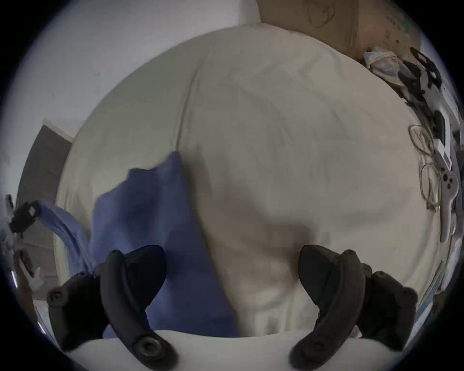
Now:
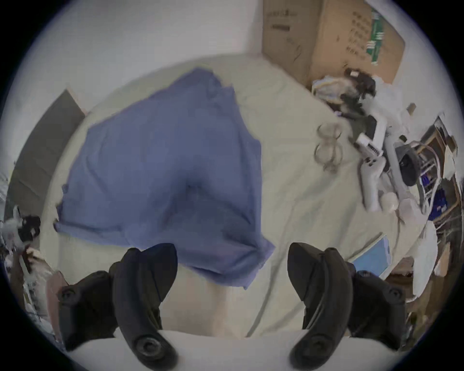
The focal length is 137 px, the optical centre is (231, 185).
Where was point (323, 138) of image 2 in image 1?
[422, 151]
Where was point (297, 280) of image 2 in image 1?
on the gripper
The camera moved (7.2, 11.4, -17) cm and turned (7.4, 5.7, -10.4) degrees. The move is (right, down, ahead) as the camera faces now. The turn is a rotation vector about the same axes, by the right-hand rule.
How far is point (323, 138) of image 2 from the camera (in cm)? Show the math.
In image 1: (422, 151)
Lens distortion: too large to triangulate
Estimated depth ≈ 25.0 cm
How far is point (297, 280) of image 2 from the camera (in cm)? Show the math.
In image 1: it moves with the camera, so can't triangulate
Estimated depth ≈ 7.8 cm
